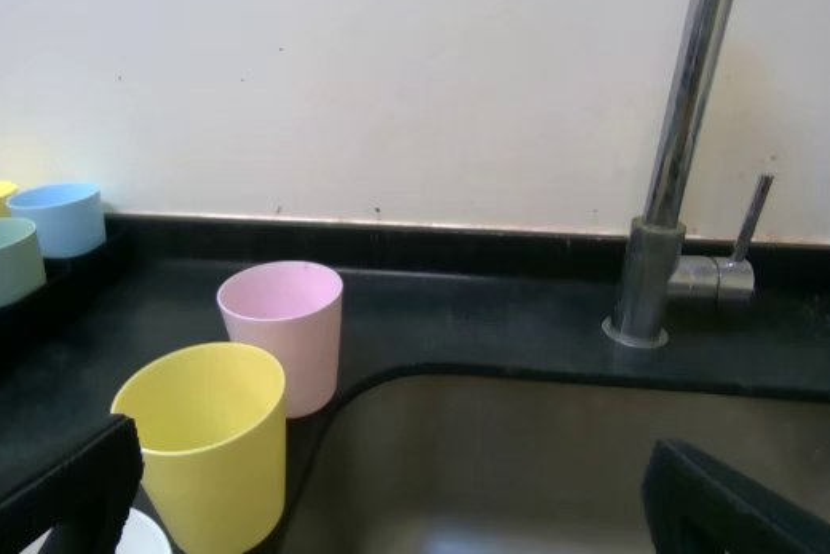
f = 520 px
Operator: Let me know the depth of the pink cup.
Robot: 354mm
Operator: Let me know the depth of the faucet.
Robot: 376mm
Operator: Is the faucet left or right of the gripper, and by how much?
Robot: 190mm right
